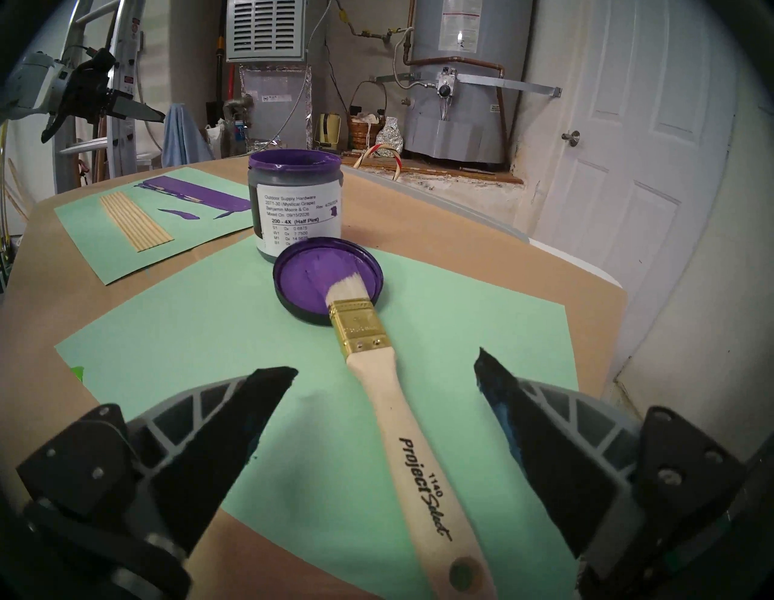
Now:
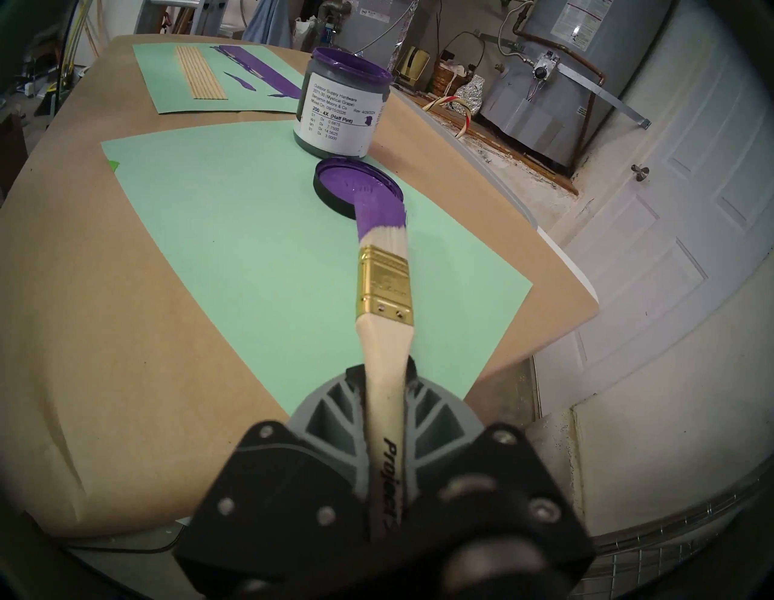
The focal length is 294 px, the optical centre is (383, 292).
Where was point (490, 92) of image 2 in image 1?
[406, 127]
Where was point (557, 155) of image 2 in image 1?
[489, 156]
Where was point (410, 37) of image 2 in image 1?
[316, 106]
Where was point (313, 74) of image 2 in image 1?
[260, 185]
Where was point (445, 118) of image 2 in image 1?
[377, 166]
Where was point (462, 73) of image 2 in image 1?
[375, 120]
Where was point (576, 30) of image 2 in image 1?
[460, 37]
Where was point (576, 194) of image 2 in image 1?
[522, 183]
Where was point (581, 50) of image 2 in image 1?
[472, 53]
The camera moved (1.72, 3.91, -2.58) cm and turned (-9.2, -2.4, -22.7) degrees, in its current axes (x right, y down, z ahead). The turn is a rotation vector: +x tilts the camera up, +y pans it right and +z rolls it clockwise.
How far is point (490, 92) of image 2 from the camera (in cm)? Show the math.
Same point in image 1: (406, 127)
Lens distortion: too large to triangulate
Depth by eye ≈ 147.4 cm
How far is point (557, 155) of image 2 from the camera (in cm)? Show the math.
Same point in image 1: (489, 156)
Lens distortion: too large to triangulate
Depth by eye ≈ 142.5 cm
